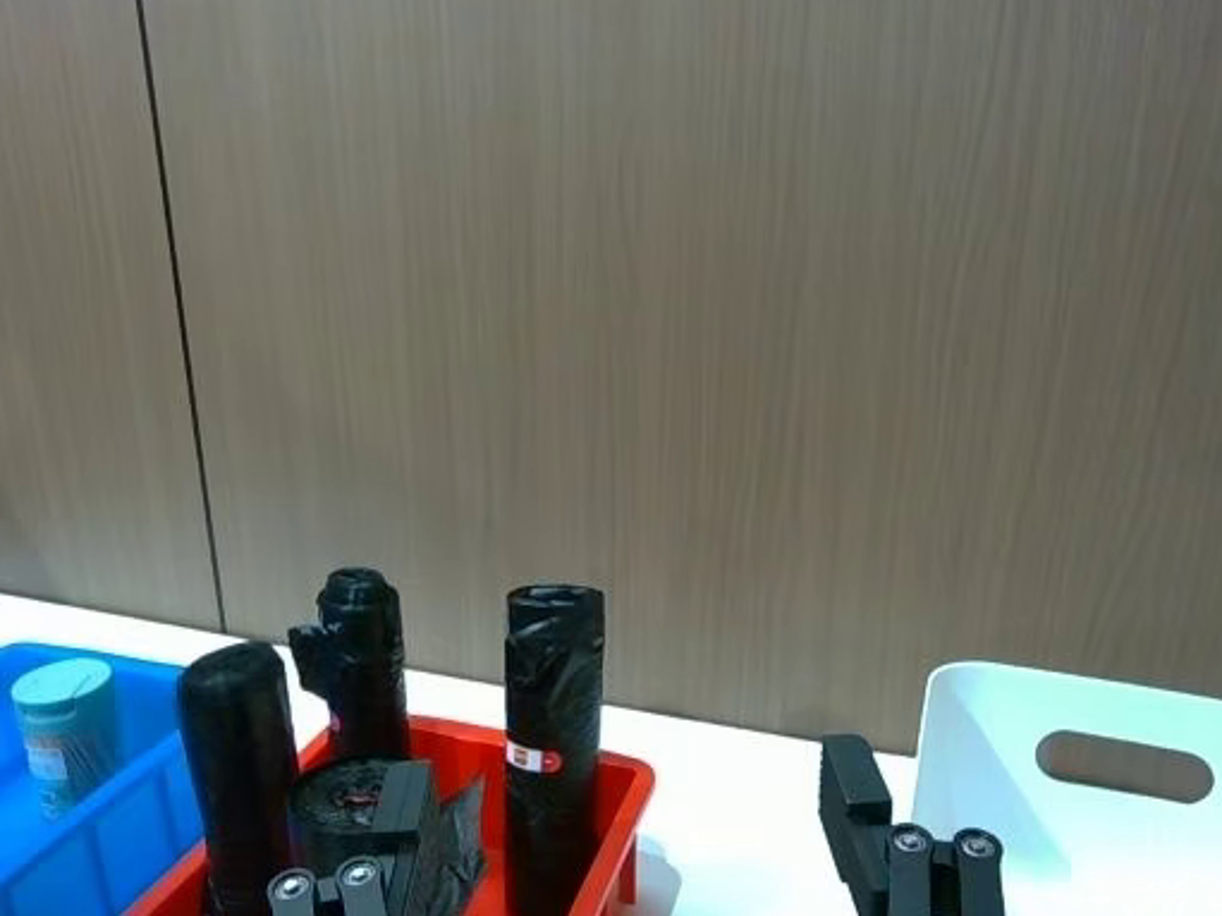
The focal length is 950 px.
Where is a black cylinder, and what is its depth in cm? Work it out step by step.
Location: (555, 630)
Edges: (508, 758), (596, 758)
Span in the image = 596 − 508 = 88 px
Physical span ≈ 4.1 cm
Distance from the camera = focal length × physical span ÷ span in the image = 950 × 4.1 ÷ 88 = 44.3 cm
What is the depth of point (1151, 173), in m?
0.463
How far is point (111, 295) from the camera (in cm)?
67.9
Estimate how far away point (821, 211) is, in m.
0.517
